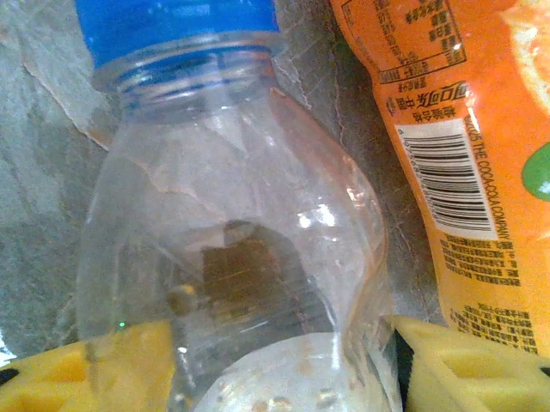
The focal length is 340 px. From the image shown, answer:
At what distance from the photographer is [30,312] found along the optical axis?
80 millimetres

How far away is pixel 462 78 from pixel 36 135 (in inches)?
3.60

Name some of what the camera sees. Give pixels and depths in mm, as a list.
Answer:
- blue-capped bottle (232, 240): 80 mm

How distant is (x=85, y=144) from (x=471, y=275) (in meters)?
0.11

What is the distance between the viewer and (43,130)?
0.08 meters

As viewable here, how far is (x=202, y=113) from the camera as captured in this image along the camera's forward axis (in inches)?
3.06

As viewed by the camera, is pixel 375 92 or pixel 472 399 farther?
pixel 375 92

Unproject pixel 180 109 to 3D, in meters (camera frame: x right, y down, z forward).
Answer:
(-0.021, -0.022, 0.076)

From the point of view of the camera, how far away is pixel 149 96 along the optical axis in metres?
0.07

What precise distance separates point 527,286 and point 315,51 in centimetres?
8.4

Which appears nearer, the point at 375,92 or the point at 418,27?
the point at 418,27

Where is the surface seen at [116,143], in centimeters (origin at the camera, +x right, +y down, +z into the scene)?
(-3.8, -1.5, 8.2)

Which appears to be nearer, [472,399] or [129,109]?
[472,399]

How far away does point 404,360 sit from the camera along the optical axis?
0.241 feet

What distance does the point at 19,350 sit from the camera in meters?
0.08

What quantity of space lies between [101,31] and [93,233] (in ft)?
0.15

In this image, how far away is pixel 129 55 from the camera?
6.3 centimetres

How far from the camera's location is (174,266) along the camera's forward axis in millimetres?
79
